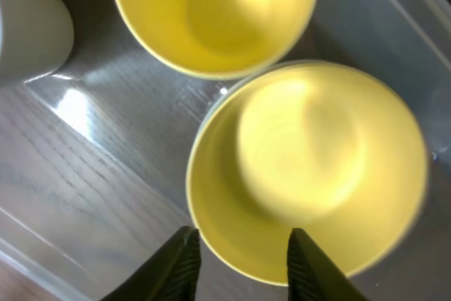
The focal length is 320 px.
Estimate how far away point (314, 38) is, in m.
0.21
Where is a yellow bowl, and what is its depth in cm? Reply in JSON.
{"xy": [217, 13], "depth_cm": 19.5}
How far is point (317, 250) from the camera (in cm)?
7.8
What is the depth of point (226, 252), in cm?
17.6
